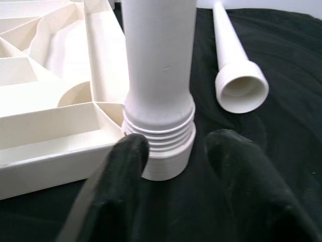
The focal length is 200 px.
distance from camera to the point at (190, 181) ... 141 millimeters
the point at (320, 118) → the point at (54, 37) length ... 367 millimeters
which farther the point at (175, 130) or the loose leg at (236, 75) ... the loose leg at (236, 75)
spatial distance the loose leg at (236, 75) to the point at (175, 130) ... 92 millimeters
